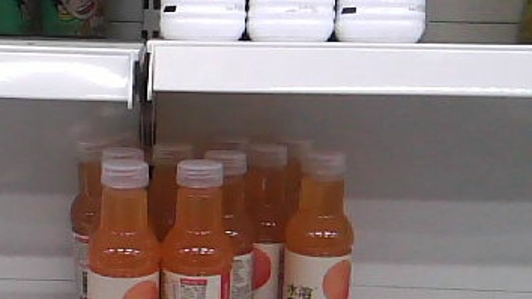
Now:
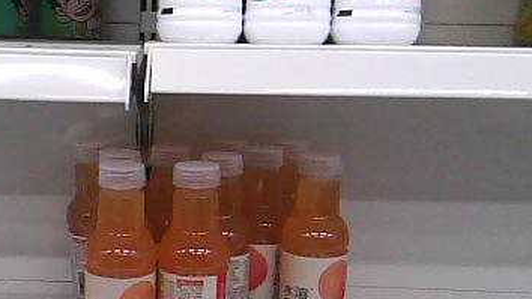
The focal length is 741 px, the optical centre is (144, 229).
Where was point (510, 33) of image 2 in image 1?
[514, 31]
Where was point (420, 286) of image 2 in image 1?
[424, 285]
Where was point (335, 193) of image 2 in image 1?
[339, 191]
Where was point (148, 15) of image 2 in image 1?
[150, 13]
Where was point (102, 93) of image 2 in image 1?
[105, 92]
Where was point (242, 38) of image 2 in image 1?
[245, 35]
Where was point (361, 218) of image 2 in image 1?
[365, 217]
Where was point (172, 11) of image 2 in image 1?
[174, 9]
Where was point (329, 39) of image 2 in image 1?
[333, 37]
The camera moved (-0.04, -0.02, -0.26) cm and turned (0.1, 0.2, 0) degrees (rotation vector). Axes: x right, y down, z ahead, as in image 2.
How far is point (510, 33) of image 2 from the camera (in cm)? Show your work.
In image 1: (514, 31)
Lens distortion: small
Corrected for the turn = (514, 31) rotated by (-0.1, -0.2, 0) degrees = (511, 33)
Disparity in x = 511 - 510 = 1 px, too small to triangulate
Estimated depth ≈ 77.7 cm
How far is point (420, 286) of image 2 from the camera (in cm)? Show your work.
In image 1: (424, 285)
Lens distortion: small
Corrected for the turn = (424, 285) rotated by (-0.1, -0.2, 0) degrees = (421, 286)
Disparity in x = 421 - 420 = 1 px, too small to triangulate
Estimated depth ≈ 86.0 cm
